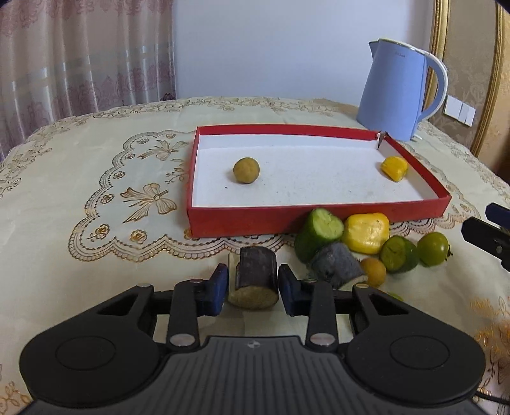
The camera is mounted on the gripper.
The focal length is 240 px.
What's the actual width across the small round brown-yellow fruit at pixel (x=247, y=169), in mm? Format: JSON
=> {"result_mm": 29}
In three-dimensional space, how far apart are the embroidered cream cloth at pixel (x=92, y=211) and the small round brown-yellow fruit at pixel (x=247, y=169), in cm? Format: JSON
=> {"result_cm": 18.1}
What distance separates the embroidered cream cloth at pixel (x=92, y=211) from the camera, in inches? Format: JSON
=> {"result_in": 8.8}
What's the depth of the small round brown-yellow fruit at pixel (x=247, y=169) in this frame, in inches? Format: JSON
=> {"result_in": 10.1}
